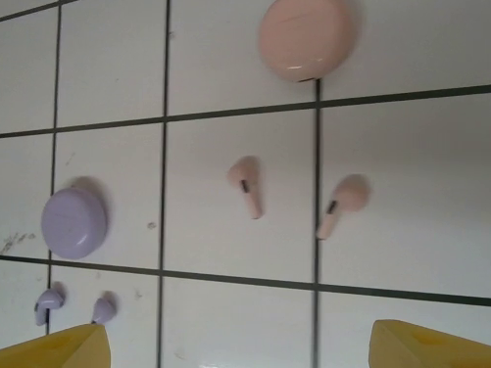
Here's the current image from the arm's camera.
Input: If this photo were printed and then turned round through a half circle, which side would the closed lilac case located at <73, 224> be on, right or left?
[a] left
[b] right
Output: [b] right
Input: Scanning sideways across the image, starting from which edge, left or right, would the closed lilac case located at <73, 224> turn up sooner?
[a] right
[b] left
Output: [b] left
